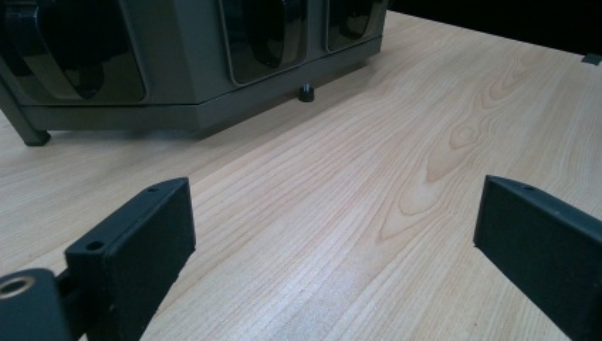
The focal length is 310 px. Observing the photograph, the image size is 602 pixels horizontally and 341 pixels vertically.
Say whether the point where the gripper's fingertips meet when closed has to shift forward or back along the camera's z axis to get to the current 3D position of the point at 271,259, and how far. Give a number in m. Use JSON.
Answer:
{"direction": "forward", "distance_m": 0.060}

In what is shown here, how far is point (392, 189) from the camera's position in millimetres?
224

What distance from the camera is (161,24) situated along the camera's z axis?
0.188 metres

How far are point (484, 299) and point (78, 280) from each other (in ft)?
0.589

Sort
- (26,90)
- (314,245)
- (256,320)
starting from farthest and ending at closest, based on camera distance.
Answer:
(26,90) → (314,245) → (256,320)

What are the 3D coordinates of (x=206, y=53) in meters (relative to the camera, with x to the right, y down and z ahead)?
(-0.065, -0.081, 0.211)

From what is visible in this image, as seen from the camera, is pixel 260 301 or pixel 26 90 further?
pixel 26 90

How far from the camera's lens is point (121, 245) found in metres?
0.061

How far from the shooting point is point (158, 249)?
0.074 metres

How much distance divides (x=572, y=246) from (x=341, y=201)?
150mm

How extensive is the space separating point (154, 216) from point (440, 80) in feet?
1.305

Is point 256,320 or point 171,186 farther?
point 256,320

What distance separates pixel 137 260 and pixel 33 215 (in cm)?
17.7

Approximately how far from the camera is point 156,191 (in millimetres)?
83

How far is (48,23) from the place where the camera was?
16.1cm

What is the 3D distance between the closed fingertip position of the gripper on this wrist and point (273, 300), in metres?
0.074

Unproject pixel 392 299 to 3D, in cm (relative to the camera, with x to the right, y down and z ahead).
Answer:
(4.7, 6.6, 15.9)

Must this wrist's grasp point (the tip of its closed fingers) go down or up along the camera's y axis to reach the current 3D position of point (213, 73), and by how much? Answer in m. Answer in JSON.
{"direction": "up", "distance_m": 0.078}

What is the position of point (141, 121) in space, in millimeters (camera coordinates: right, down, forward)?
(-122, -38, 234)

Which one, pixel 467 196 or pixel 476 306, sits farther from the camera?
pixel 467 196

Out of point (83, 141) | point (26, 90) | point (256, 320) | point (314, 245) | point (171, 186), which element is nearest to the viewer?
point (171, 186)

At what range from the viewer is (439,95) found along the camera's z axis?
1.149ft

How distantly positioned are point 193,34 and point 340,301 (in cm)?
18.3

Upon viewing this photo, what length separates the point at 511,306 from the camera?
0.159m

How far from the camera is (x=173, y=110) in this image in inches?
8.93

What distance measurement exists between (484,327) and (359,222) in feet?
0.274

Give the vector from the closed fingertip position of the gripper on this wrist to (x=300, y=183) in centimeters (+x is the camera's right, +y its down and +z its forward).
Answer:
(-1.0, 0.2, 10.9)
